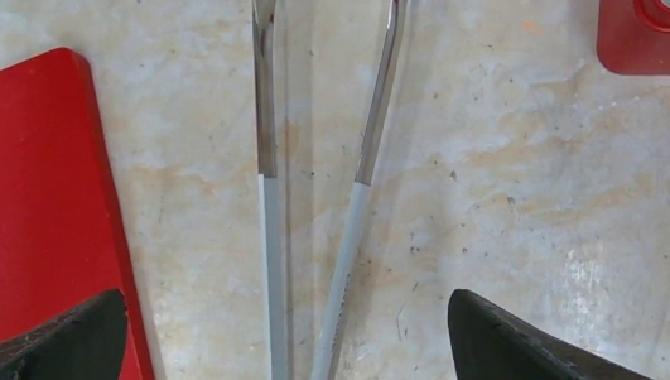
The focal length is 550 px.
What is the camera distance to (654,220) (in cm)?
25.5

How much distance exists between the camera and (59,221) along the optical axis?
0.309 m

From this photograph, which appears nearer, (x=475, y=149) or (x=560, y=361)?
(x=560, y=361)

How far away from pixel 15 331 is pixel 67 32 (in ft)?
0.602

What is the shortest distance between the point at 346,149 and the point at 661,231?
15.1 centimetres

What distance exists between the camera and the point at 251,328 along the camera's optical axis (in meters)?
0.289

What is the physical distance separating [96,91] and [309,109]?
0.132 m

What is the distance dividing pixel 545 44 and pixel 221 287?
20.5cm

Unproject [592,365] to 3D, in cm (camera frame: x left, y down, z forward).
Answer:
(-4.4, 3.0, 9.5)

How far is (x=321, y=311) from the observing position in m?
0.282

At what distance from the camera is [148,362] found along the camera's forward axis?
0.297 metres

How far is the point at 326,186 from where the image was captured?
0.942ft

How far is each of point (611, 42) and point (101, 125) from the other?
26.8cm

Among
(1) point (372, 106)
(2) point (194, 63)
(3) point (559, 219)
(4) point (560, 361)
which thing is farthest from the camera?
(2) point (194, 63)

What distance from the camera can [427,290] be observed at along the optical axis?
0.893 feet

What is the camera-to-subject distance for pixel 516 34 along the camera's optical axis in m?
0.275

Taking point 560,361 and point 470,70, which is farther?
point 470,70

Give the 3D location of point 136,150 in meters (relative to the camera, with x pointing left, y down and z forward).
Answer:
(0.115, -0.023, 0.311)

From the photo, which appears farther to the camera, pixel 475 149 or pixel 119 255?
pixel 119 255

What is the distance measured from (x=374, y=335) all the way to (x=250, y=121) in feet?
0.430

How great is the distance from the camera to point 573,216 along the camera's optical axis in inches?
10.31

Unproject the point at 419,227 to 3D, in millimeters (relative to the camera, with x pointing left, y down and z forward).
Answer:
(-42, 19, 276)

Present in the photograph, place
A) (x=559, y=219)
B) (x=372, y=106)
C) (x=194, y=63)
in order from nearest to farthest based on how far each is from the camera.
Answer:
(x=559, y=219) → (x=372, y=106) → (x=194, y=63)
